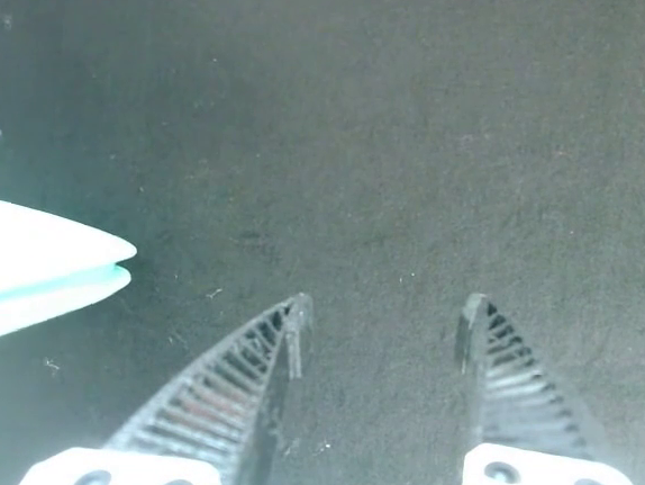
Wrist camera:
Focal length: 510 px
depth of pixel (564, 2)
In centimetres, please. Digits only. 25.2
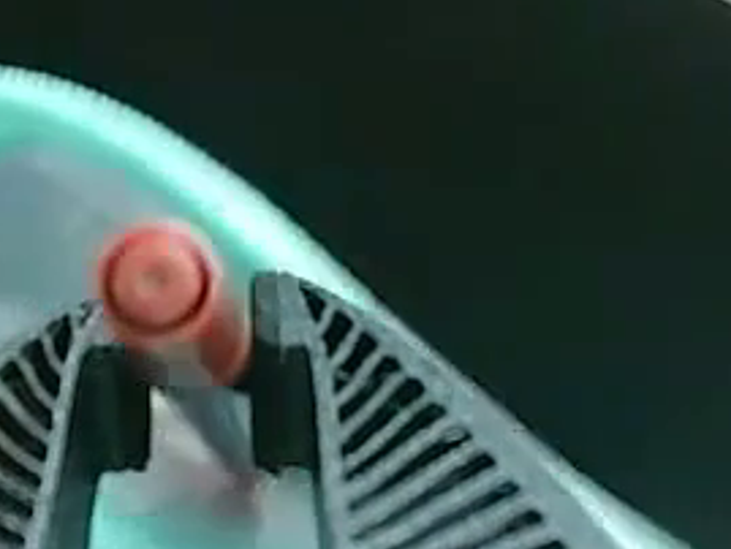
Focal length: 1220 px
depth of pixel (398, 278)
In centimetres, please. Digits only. 36.7
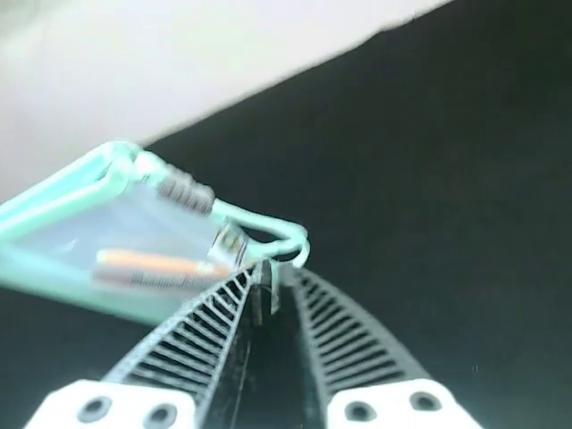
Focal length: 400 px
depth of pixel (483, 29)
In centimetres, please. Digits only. 42.1
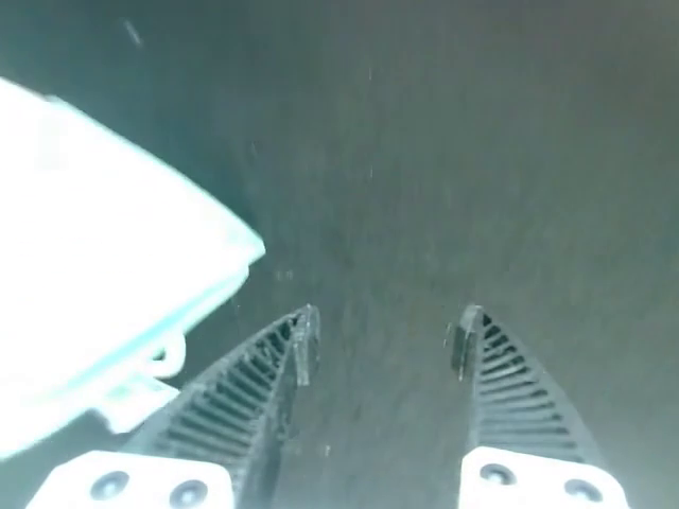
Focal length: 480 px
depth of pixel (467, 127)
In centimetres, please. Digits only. 26.5
